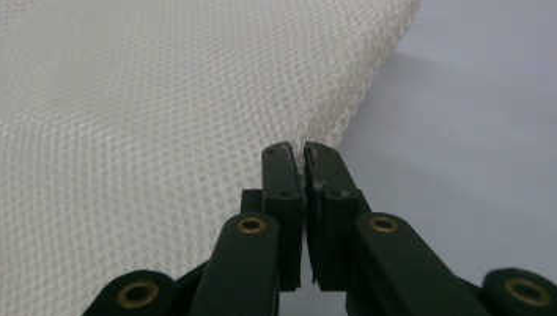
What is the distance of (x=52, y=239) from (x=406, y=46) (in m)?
0.194

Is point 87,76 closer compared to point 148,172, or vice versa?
point 148,172

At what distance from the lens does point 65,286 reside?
13.3 centimetres

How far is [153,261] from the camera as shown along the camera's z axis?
0.127 meters

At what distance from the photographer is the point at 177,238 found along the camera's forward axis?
13.1 cm

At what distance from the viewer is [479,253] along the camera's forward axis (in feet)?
0.410

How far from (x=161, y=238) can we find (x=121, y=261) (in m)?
0.017

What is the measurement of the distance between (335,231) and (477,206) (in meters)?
0.085

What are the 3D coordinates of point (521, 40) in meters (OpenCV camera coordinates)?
(0.120, -0.058, 0.169)

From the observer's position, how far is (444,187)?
0.454ft

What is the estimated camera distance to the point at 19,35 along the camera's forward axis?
0.219 m

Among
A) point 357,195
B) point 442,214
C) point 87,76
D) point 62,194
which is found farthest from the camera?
point 87,76

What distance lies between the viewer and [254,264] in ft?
0.203

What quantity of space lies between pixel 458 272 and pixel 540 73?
10.5 centimetres

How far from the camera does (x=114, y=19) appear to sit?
21.6 cm

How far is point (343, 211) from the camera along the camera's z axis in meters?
0.077

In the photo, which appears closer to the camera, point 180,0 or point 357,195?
point 357,195

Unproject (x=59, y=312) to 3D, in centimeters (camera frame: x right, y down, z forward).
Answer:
(-8.3, 5.8, 12.7)

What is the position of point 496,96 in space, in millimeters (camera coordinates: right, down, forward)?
(99, -28, 155)

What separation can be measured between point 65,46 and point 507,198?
251mm

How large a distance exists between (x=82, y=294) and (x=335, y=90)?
0.131m

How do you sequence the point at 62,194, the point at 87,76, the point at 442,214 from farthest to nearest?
the point at 87,76 → the point at 62,194 → the point at 442,214

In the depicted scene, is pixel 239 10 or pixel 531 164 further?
pixel 239 10
